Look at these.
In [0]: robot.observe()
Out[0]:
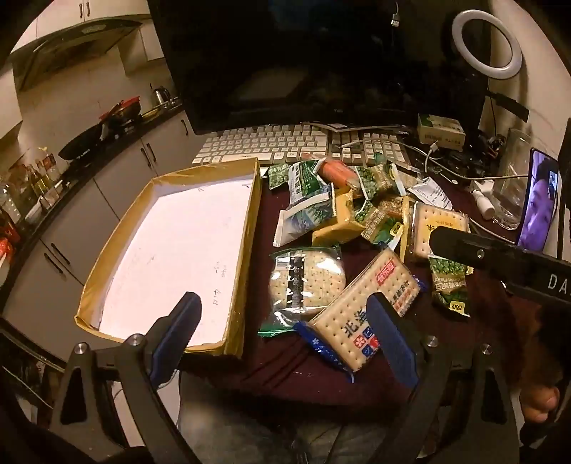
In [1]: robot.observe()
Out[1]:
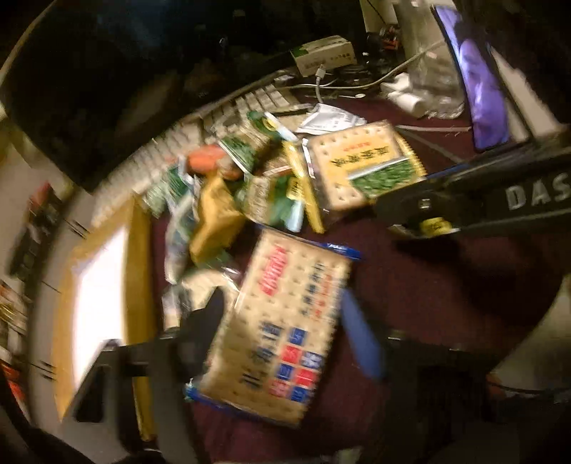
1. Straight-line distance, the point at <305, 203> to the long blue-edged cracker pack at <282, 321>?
about 9.0 cm
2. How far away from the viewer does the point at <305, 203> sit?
about 16.4 cm
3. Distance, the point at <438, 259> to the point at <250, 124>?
about 20.3 cm
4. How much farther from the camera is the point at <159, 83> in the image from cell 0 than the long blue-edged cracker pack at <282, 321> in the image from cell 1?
127.9 cm
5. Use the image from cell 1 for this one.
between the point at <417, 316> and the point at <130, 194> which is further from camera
the point at <130, 194>
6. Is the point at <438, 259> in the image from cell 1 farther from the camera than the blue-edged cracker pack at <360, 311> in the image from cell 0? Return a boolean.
false
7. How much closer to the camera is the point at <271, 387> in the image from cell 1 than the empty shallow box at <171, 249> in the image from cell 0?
18.6 cm
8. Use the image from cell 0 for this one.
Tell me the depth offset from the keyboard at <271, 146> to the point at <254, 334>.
about -21.1 cm
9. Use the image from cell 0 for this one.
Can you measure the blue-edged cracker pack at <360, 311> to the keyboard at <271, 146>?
about 34.2 cm
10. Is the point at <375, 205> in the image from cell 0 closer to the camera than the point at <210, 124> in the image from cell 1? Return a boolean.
true
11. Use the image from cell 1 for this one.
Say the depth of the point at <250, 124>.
about 19.9 cm
